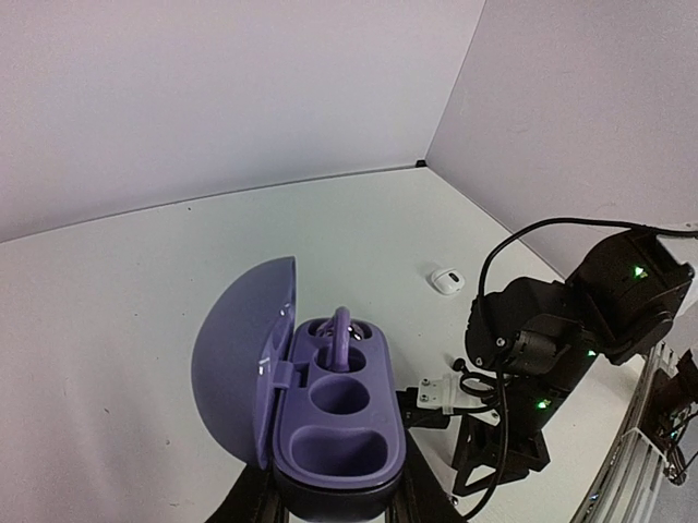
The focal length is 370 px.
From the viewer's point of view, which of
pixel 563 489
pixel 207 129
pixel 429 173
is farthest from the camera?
pixel 429 173

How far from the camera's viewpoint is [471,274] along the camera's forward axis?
2.039 feet

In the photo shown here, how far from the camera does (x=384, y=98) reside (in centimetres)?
73.2

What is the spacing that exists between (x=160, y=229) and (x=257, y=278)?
1.616 feet

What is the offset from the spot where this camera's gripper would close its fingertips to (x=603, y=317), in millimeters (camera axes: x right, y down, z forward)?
(192, -7, 126)

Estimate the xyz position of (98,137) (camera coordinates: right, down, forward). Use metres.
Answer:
(-0.346, -0.169, 0.440)

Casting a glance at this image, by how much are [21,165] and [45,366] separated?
0.289 meters

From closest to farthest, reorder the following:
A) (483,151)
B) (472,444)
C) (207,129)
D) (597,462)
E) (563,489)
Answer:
(472,444), (563,489), (597,462), (207,129), (483,151)

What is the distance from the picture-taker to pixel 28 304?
0.349 meters

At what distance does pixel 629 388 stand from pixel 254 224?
0.717 m

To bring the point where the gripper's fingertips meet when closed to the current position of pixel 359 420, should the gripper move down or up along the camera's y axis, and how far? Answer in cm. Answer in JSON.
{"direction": "up", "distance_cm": 1.9}

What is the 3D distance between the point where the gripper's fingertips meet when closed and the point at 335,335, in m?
0.032

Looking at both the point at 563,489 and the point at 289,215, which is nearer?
the point at 563,489

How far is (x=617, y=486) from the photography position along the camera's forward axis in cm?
33.4

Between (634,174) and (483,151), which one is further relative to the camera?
(483,151)

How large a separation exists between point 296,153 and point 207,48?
0.929 ft

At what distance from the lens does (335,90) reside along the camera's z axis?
2.118ft

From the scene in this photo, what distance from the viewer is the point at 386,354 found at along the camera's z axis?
94mm

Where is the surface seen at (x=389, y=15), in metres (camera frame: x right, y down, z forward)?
(0.095, -0.444, 0.586)

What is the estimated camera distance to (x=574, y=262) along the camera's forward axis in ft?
2.344

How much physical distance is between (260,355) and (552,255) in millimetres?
850

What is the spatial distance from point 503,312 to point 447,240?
18.28 inches

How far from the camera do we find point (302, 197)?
671 millimetres

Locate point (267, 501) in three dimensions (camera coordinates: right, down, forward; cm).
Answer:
(-1.5, 5.1, 6.4)

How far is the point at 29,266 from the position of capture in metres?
0.390

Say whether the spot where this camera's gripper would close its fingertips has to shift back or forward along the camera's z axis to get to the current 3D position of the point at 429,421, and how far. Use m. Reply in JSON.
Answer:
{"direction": "forward", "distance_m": 0.201}

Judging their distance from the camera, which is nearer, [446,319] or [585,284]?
[585,284]
